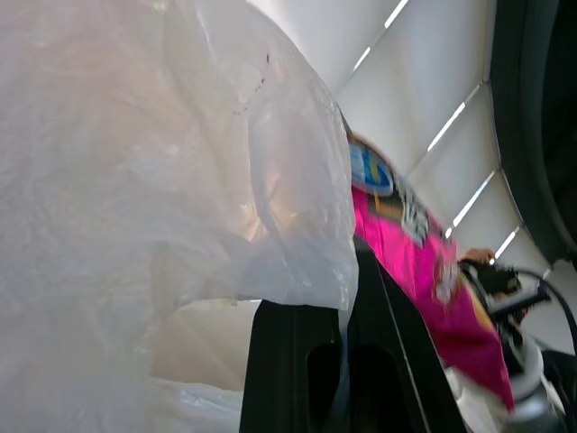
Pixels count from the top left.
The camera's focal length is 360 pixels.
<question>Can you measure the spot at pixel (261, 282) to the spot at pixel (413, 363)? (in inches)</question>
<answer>approximately 1.2 inches</answer>
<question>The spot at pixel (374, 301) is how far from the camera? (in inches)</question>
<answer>approximately 2.6 inches</answer>
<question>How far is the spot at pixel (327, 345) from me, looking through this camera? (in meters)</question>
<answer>approximately 0.063 meters</answer>
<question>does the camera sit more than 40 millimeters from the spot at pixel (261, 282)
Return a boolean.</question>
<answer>true</answer>
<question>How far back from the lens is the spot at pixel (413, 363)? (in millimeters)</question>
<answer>approximately 59 millimeters</answer>
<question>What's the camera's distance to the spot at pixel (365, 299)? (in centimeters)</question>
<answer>approximately 6.7 centimeters</answer>
